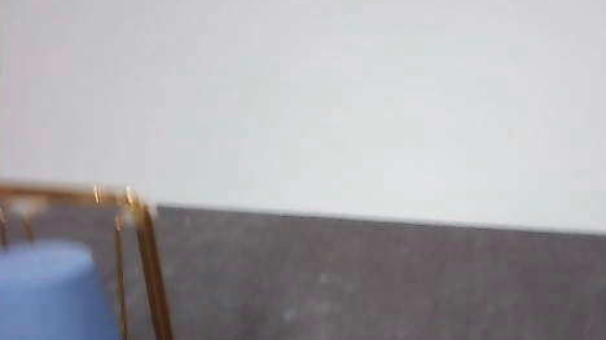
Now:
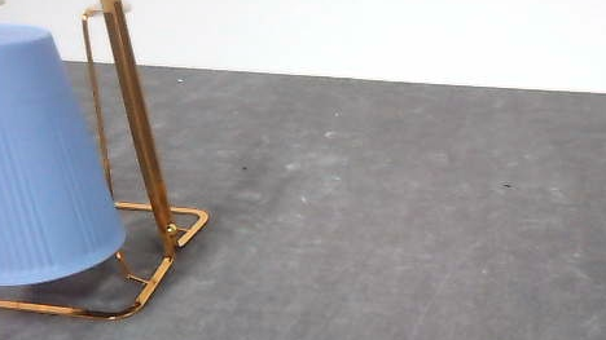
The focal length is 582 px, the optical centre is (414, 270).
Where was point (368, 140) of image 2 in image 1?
[359, 285]
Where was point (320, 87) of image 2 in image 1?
[316, 226]
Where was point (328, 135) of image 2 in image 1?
[322, 280]
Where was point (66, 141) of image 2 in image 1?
out of view
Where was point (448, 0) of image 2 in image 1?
[432, 153]
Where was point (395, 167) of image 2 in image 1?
[383, 314]
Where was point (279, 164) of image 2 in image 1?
[277, 313]
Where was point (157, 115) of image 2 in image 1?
[166, 260]
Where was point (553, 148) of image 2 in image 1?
[526, 292]
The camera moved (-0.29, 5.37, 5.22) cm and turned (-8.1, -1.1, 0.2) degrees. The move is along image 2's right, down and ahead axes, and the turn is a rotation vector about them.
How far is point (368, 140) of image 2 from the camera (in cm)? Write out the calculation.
In image 1: (359, 285)
Lens distortion: small
Without the rotation = (359, 285) rotated by (8.1, 1.1, -0.2) degrees = (370, 203)
Shift in y = 203 - 140 = 63 px
Pixels from centre = 203 - 270 = -67 px
Depth = (focal length * move down - pixels from centre * move ahead) / shift = (582 * 5.37 - (-67) * 5.22) / 63 = (3125.34 - (-349.74)) / 63 = 3475.08 / 63 = 55.2 cm
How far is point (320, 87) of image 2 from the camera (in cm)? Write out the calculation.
In image 1: (316, 226)
Lens distortion: small
Without the rotation = (316, 226) rotated by (8.1, 1.1, -0.2) degrees = (325, 142)
Shift in y = 142 - 87 = 55 px
Pixels from centre = 142 - 270 = -128 px
Depth = (focal length * move down - pixels from centre * move ahead) / shift = (582 * 5.37 - (-128) * 5.22) / 55 = (3125.34 - (-668.16)) / 55 = 3793.5 / 55 = 69.0 cm
